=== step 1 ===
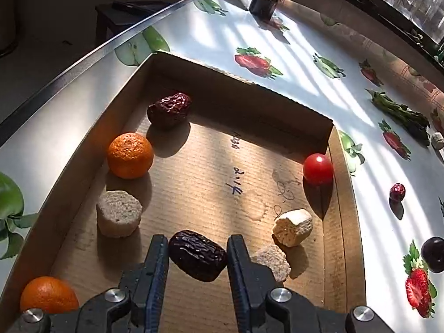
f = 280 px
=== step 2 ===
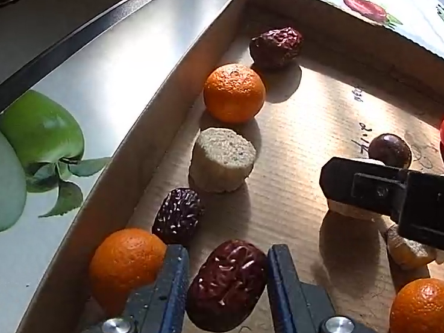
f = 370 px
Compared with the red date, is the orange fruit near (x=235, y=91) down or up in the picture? Up
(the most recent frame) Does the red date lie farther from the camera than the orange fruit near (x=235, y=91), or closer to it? Closer
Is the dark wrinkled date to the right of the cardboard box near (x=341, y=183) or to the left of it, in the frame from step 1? Left
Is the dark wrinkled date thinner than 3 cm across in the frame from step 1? Yes
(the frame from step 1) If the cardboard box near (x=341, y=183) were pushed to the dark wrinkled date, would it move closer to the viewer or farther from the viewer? Closer
